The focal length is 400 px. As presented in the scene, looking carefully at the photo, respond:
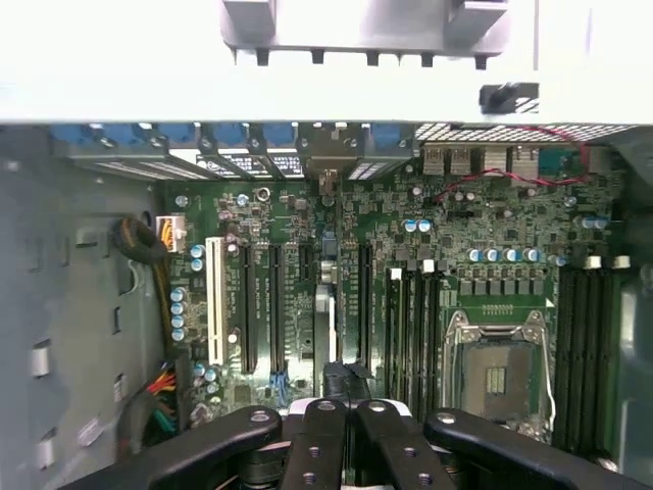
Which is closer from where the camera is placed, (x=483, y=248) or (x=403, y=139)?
(x=403, y=139)

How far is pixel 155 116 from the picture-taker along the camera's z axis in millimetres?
124

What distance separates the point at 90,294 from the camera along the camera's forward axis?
196 millimetres

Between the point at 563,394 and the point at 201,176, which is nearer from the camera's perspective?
the point at 201,176

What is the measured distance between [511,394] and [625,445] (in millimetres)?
89

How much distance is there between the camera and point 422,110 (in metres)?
0.127

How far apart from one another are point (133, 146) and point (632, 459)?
1.216 ft

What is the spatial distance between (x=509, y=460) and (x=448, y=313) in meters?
0.205

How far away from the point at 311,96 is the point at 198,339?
20.8 centimetres

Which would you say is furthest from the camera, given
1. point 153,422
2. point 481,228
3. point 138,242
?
point 481,228

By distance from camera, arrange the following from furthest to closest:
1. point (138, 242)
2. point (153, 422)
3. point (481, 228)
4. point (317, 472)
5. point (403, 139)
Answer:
point (481, 228) → point (153, 422) → point (138, 242) → point (403, 139) → point (317, 472)

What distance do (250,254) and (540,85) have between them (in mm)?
198

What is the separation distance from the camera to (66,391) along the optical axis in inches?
6.97

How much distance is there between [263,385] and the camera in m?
0.284

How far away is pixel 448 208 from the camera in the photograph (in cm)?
27.8

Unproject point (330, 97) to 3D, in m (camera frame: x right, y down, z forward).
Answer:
(0.001, -0.048, 0.125)

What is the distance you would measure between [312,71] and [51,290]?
5.49 inches

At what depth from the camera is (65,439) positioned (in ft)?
0.577

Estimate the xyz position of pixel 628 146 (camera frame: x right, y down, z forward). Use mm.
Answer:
(169, -58, 222)

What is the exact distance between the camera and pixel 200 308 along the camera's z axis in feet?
0.916

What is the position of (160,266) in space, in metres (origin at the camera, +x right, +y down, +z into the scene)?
(-0.110, 0.012, 0.268)

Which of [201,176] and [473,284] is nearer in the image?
[201,176]

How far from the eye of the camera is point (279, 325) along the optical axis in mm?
282
